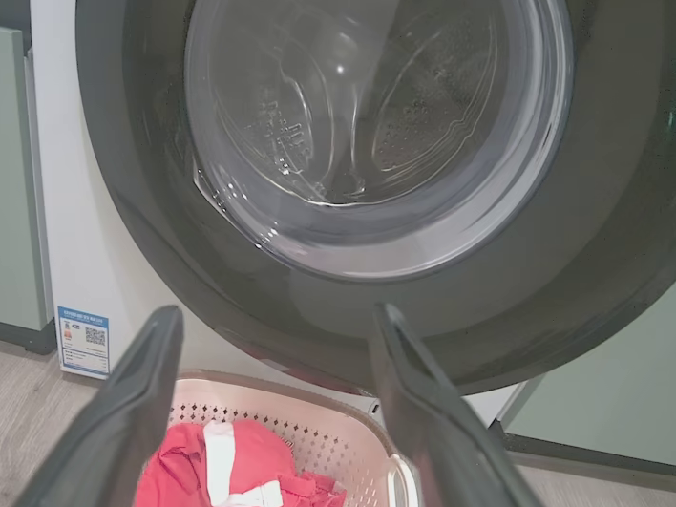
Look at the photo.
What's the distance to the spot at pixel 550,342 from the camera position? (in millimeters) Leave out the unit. 378
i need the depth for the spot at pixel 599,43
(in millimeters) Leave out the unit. 398
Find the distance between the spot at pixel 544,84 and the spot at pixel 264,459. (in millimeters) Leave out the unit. 459
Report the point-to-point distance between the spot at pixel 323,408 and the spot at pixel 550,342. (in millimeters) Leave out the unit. 281
